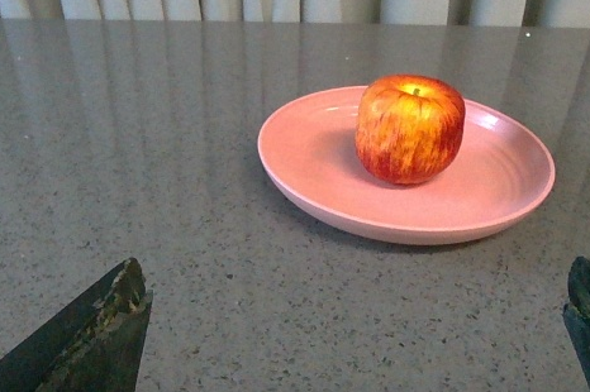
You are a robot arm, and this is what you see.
<question>From the camera's view, which side of the gripper is the apple on, right or left?
A: right
B: left</question>
<answer>A: right</answer>
<question>Suppose a hand presses on the camera-view right side of the apple and shoves it sideways; will the apple go away from the gripper or toward the gripper?
A: toward the gripper
B: away from the gripper</question>
<answer>A: toward the gripper</answer>
